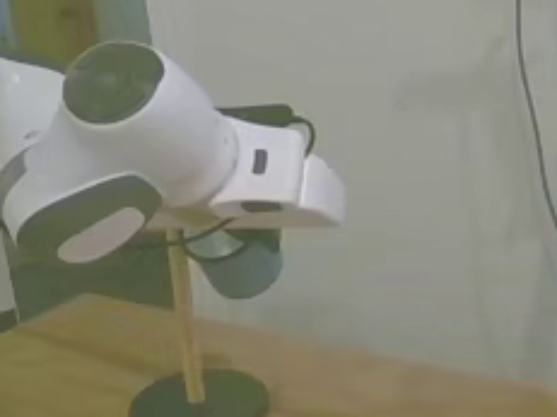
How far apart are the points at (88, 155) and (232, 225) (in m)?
0.220
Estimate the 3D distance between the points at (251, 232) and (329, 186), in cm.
12.1
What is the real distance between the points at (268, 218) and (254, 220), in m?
0.016
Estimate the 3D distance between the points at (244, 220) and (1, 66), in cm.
24.6
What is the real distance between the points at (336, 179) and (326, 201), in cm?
2.8
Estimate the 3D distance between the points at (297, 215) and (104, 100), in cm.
22.7
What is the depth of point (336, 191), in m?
0.789
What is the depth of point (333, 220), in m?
0.786
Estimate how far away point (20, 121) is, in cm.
69.9
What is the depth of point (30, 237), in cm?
67.6
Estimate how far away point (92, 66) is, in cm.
65.2
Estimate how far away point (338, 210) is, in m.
0.792
